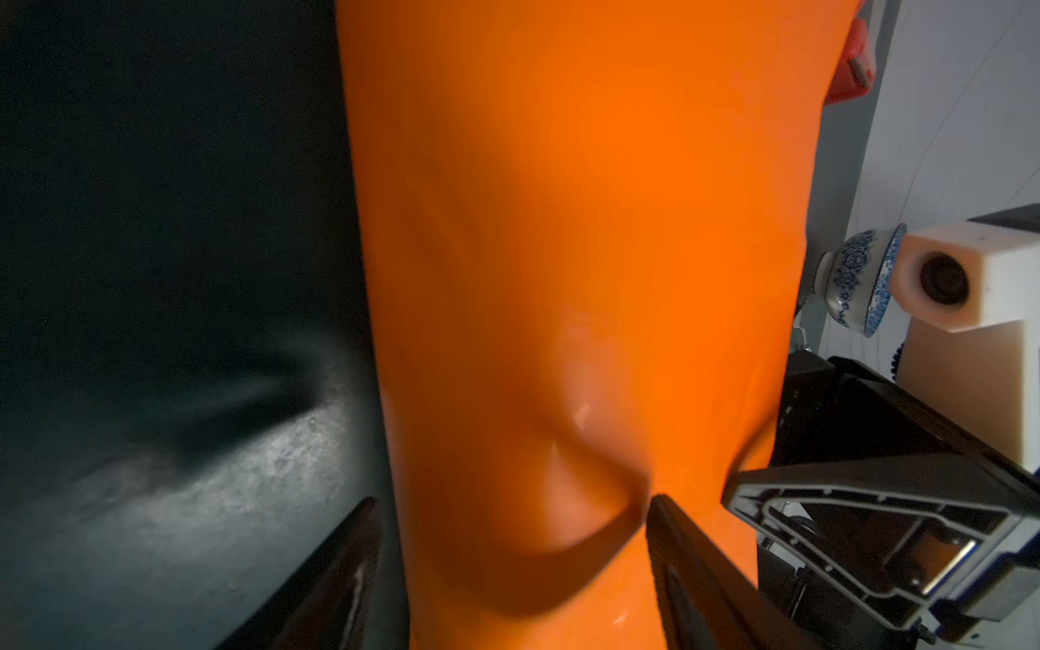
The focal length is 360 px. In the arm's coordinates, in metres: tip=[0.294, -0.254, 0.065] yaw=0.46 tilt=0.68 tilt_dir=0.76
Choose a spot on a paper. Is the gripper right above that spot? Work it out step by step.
Paper: at (563, 225)
Where the gripper would land: (416, 421)
Gap right in the picture ≈ -0.002 m
Gap up in the picture ≈ 0.071 m
Picture right, in the arm's axes = (cos(yaw), sin(yaw)) = (cos(0.46), sin(0.46)) = (0.896, 0.444)
Picture up, in the arm's axes = (-sin(yaw), cos(yaw)) = (-0.444, 0.896)
Move = gap right × picture right + gap up × picture up = -0.002 × (0.896, 0.444) + 0.071 × (-0.444, 0.896) = (-0.033, 0.063) m
Goal = tip + move = (0.294, -0.254) + (-0.033, 0.063) = (0.261, -0.191) m
Distance to move = √((-0.033)² + 0.063²) = 0.071 m
Lined up (within 0.02 m)? 0.071 ≥ 0.02, so no
